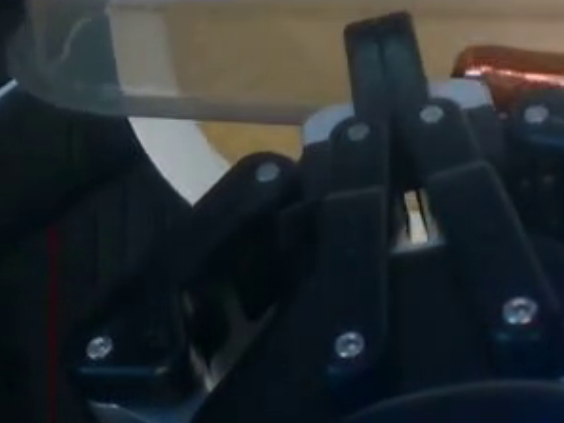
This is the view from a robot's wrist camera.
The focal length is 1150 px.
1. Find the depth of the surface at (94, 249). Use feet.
5.3
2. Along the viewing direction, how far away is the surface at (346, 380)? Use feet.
0.5
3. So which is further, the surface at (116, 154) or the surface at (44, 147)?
surface at (44, 147)
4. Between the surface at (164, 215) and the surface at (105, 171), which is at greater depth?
surface at (164, 215)
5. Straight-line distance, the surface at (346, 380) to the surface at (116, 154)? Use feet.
2.6
